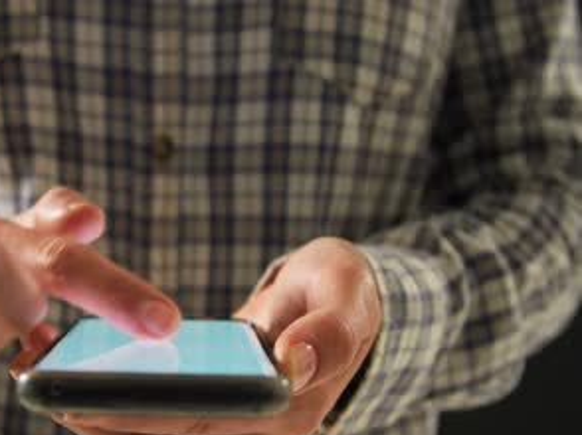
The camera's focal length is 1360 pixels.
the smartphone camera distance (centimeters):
37.3
